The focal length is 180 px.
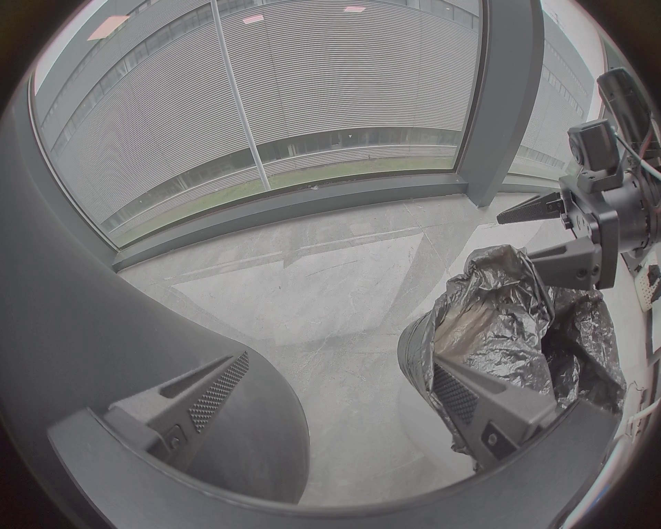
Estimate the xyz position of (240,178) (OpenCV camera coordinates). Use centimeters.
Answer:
(-26.2, -25.3, 45.5)

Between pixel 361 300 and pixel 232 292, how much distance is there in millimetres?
291

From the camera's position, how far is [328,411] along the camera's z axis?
0.239m

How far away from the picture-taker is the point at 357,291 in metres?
0.359

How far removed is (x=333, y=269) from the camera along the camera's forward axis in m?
0.394

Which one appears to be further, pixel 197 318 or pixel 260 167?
pixel 260 167

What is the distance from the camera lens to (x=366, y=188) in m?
0.486

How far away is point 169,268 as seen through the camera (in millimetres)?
448

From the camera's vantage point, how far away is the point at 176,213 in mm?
475

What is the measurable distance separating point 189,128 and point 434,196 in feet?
2.419

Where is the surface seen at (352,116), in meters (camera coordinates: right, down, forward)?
(0.057, -0.387, 0.377)

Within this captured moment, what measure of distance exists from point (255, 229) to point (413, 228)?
1.453ft

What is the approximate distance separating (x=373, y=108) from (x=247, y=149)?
350mm

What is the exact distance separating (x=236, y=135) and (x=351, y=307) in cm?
49.8

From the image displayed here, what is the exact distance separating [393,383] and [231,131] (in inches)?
25.48

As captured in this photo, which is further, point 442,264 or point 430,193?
point 430,193

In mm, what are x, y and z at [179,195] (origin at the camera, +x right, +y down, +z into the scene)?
(-471, -220, 433)

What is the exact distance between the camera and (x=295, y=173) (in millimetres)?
481

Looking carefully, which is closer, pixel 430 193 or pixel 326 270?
pixel 326 270

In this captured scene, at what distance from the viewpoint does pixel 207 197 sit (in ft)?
1.546

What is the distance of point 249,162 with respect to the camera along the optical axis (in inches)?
16.72
